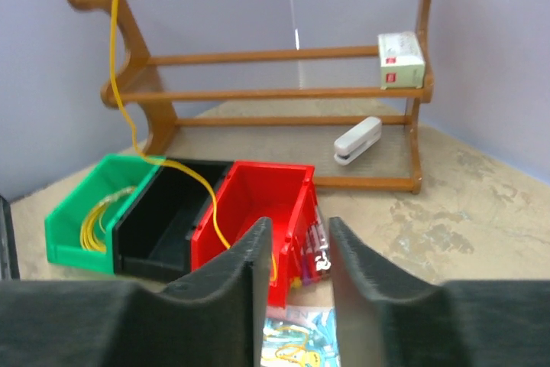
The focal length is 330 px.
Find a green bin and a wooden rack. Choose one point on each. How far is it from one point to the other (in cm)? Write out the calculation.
Green bin: pixel (122, 171), depth: about 55.3 cm
Wooden rack: pixel (143, 91), depth: about 55.3 cm
Offset in the image plane: about 13.9 cm
Depth offset = 55.3 - 55.3 = 0.0 cm
Distance = sqrt(offset in the image plane^2 + depth offset^2) = sqrt(13.9^2 + 0.0^2) = 13.9 cm
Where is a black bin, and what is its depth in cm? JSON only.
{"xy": [154, 228], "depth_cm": 48.8}
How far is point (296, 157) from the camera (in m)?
0.609
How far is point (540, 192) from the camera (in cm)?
49.5
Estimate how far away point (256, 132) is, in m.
0.674
